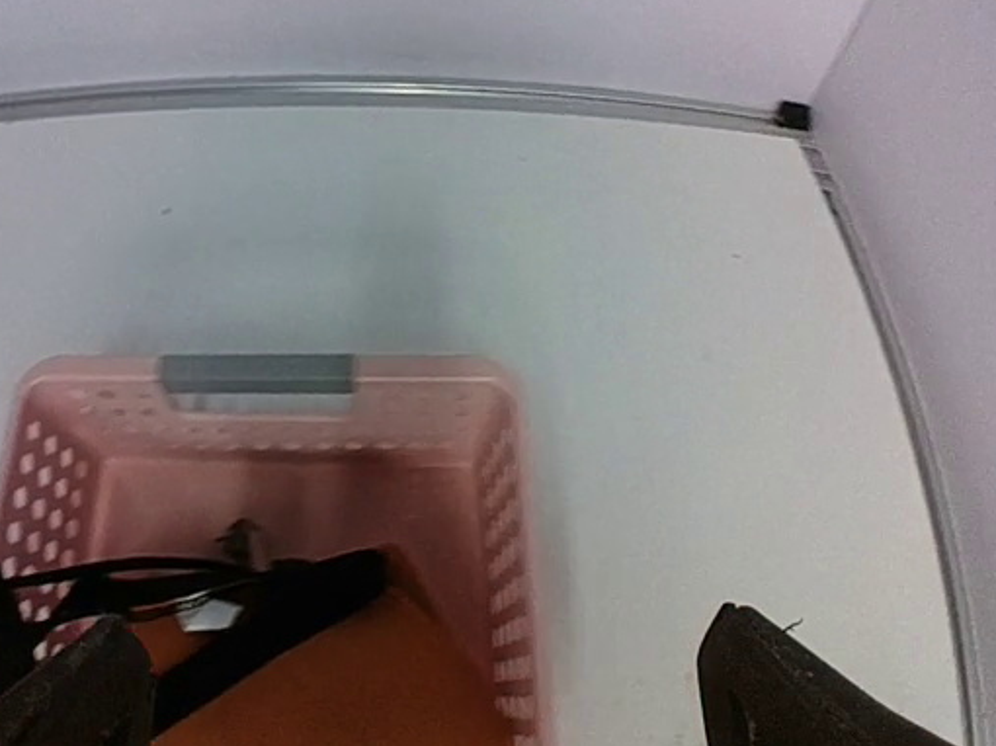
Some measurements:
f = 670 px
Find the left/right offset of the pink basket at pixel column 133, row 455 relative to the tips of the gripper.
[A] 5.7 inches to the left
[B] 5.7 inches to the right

A

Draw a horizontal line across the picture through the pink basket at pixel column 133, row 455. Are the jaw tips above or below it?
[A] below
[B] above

A

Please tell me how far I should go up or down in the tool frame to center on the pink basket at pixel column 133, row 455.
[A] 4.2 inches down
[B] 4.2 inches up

A

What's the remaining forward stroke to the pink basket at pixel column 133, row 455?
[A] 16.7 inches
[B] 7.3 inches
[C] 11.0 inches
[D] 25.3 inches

B

